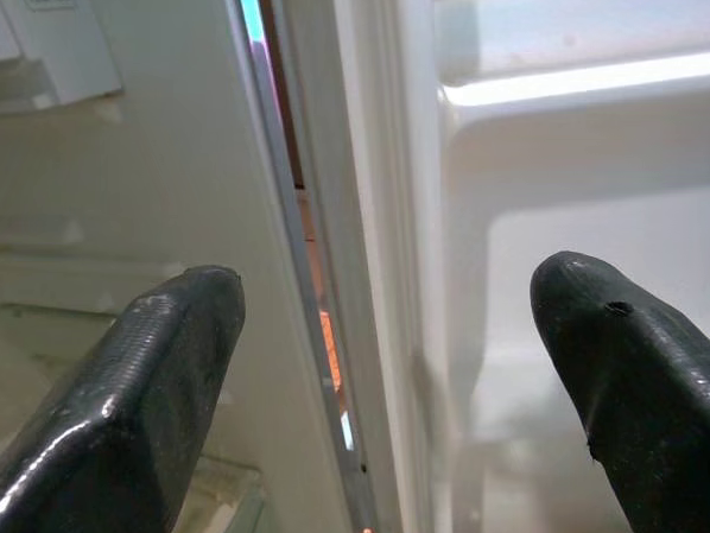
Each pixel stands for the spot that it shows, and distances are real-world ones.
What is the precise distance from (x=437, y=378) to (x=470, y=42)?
0.163m

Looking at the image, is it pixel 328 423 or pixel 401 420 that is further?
pixel 328 423

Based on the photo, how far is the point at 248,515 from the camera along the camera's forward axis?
0.477 m

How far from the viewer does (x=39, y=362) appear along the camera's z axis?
0.484 meters

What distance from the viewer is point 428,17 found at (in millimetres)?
165

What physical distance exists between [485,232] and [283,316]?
0.158m

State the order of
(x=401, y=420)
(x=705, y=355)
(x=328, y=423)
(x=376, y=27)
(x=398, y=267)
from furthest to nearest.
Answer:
1. (x=328, y=423)
2. (x=401, y=420)
3. (x=398, y=267)
4. (x=376, y=27)
5. (x=705, y=355)

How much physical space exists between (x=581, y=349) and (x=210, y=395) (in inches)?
2.56

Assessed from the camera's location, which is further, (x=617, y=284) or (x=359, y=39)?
(x=359, y=39)

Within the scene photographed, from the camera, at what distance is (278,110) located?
258 millimetres

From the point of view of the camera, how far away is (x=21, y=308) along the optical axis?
1.468 feet

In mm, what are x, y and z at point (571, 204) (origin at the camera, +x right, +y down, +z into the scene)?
(120, -34, 264)

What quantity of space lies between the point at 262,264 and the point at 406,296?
13.8cm

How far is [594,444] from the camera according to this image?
0.081 m

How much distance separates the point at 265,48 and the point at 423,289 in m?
0.143

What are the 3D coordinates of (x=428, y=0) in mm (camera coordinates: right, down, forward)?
(25, -91, 164)

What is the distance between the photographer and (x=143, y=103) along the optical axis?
0.945 feet

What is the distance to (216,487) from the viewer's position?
1.518 ft

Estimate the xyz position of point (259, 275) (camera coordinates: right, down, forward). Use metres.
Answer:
(-0.067, 0.007, 0.339)

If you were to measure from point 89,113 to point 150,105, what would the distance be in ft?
0.154

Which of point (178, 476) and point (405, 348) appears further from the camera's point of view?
point (405, 348)

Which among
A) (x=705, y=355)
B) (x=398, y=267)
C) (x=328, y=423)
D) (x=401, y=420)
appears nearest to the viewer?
(x=705, y=355)

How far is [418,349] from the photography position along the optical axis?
243mm
